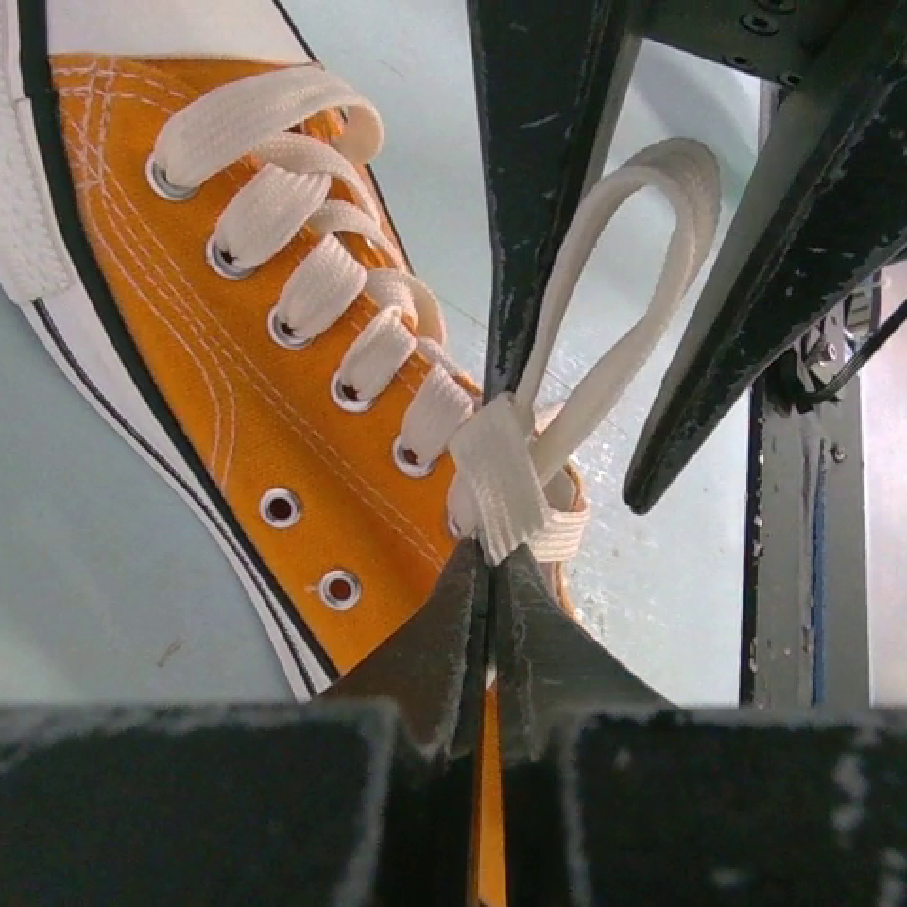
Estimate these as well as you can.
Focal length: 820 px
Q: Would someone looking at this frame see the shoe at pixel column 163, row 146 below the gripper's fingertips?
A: No
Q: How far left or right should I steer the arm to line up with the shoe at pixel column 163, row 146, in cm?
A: Left 5.7 centimeters
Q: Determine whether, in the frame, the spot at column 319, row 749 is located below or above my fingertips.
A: Below
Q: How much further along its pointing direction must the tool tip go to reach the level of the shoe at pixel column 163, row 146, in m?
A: 0.051 meters
